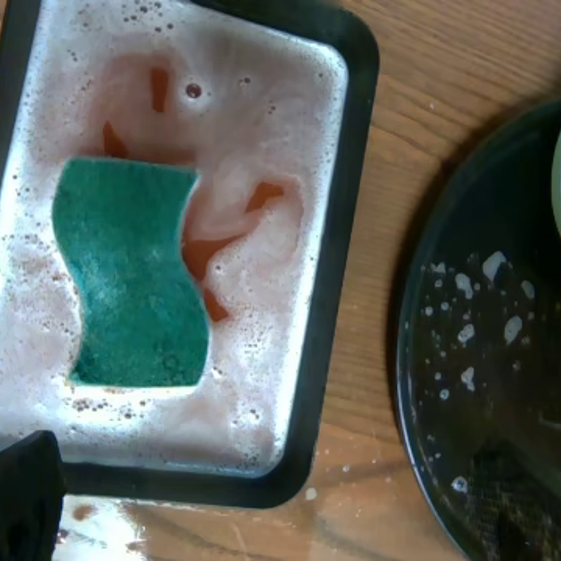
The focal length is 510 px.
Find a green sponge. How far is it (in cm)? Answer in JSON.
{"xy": [119, 203], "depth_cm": 25.8}
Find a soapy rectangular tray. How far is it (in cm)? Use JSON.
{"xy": [109, 485], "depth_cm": 26.5}
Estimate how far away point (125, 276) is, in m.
0.26
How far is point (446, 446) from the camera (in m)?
0.32
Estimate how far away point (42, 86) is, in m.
0.26
